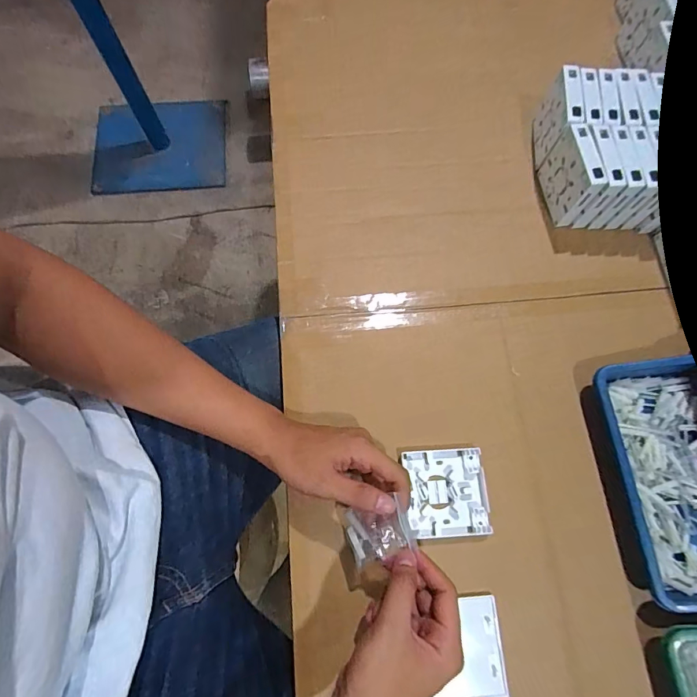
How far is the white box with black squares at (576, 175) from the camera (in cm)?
51.4
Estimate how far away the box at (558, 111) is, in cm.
53.6
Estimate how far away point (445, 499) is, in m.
0.430
